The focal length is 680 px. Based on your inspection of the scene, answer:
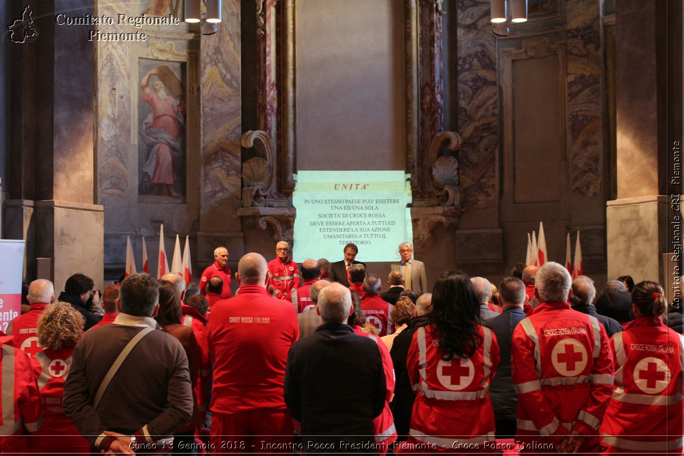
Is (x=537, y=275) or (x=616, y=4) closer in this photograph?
(x=537, y=275)

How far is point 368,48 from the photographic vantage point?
39.1ft

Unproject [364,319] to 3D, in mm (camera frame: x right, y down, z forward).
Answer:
(140, 567, 4219)

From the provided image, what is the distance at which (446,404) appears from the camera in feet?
11.4

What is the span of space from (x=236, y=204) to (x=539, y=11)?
20.4 ft

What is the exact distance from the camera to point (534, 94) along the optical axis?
11797mm

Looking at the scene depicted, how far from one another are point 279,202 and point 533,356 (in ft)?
26.6

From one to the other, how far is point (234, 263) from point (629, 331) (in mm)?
8264

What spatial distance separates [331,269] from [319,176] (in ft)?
10.8

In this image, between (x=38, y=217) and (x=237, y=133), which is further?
(x=237, y=133)

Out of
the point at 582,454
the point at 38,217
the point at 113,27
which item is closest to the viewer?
the point at 582,454

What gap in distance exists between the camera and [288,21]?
1168 centimetres

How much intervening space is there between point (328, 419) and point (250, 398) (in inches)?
26.8

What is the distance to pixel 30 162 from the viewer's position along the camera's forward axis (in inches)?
340

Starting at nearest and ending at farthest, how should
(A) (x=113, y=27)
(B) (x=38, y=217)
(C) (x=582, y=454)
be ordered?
1. (C) (x=582, y=454)
2. (B) (x=38, y=217)
3. (A) (x=113, y=27)

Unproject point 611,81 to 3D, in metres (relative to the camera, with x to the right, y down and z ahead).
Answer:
(4.36, -2.36, 10.95)

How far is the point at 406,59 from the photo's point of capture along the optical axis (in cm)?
1183

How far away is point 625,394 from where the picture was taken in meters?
3.84

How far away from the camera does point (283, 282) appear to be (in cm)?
859

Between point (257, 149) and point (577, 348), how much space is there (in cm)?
849

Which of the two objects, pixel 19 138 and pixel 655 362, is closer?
pixel 655 362

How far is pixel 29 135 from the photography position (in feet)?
28.4

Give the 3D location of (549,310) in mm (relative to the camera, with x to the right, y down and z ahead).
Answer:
(1157, 459, 3771)
